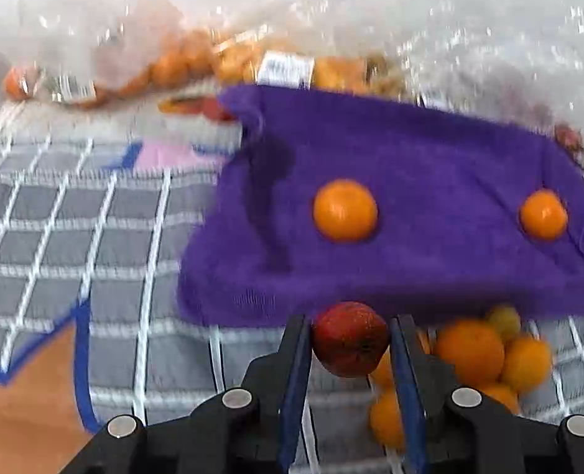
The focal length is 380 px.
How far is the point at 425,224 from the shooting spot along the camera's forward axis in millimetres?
276

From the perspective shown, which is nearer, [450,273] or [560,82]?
[450,273]

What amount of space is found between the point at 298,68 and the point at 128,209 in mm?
216

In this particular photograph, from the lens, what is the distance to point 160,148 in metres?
0.295

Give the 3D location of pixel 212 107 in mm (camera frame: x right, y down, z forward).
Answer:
(-78, -121, 344)

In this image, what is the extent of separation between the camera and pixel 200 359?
186 millimetres

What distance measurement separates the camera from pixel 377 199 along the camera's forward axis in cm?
28.6

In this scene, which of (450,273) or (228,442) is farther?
(450,273)

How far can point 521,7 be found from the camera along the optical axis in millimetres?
275

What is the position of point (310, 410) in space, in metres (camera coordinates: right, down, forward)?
(0.007, 0.087, 0.178)

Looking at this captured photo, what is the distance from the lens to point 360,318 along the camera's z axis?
11.7 cm

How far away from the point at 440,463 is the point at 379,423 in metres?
0.110

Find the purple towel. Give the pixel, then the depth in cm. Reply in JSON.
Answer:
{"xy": [417, 195], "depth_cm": 29.6}

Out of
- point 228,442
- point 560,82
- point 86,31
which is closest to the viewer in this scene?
point 228,442

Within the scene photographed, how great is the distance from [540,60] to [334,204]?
285 millimetres

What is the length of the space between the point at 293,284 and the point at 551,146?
1.139 feet

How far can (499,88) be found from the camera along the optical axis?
34.2 centimetres

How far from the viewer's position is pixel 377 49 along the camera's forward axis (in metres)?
0.375

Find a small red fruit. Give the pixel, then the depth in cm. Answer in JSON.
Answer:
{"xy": [351, 337], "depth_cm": 11.4}
